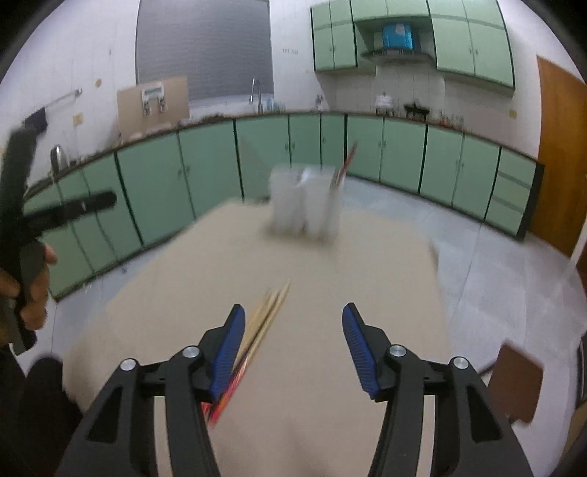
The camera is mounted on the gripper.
| farther from camera (the spot at x=281, y=425 vs the spot at x=161, y=113) | the spot at x=161, y=113 |
| depth at the spot at x=460, y=331 | 29.7 in |
| the spot at x=320, y=87 z-depth | 93.4 in |
| the spot at x=234, y=222 to the spot at x=183, y=261 depth separation | 5.0 in |
| lens-to-spot at x=213, y=120 distance | 51.8 in |
